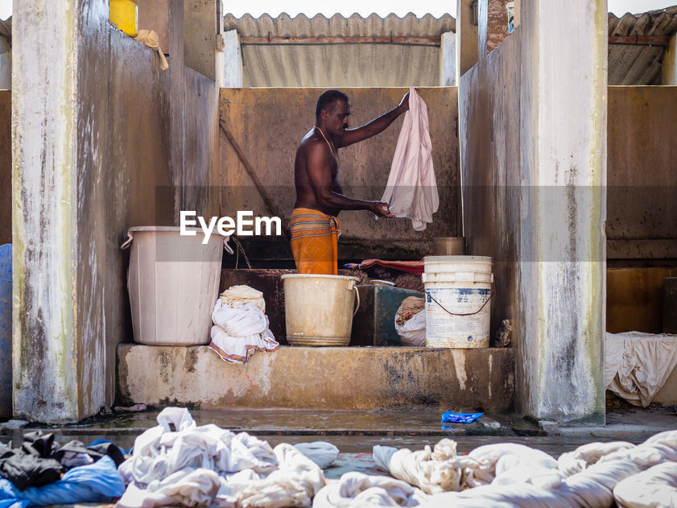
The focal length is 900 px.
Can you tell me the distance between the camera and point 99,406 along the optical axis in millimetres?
5877

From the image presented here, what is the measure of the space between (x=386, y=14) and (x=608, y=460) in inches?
303

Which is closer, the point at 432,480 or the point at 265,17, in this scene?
the point at 432,480

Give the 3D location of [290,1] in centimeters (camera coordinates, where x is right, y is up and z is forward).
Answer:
(-58, 306, 1074)

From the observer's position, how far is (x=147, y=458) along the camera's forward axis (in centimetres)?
402

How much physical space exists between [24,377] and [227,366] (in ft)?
4.41

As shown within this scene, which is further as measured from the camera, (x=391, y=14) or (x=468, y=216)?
(x=391, y=14)

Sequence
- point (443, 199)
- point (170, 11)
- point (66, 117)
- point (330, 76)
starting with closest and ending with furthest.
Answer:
point (66, 117) < point (170, 11) < point (443, 199) < point (330, 76)

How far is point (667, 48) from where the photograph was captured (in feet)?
37.8

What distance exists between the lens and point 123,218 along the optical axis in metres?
6.43

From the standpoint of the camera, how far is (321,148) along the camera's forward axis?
25.7 feet

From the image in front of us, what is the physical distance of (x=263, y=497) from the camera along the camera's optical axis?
3.67 metres

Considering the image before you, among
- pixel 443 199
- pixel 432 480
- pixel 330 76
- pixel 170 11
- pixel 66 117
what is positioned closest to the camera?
pixel 432 480

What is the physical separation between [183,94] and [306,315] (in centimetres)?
306

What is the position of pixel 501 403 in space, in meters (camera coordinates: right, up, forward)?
(1.10, -1.01, 6.16)

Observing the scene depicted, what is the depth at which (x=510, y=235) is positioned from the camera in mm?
6275

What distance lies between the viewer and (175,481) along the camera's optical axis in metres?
3.80

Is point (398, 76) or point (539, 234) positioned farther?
point (398, 76)

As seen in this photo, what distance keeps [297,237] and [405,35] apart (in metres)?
4.60

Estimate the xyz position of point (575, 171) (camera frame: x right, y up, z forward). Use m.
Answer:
(1.47, 0.51, 5.58)

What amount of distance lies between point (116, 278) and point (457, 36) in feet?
16.0

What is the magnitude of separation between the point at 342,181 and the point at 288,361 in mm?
4476

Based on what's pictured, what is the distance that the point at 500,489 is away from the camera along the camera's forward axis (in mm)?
3567
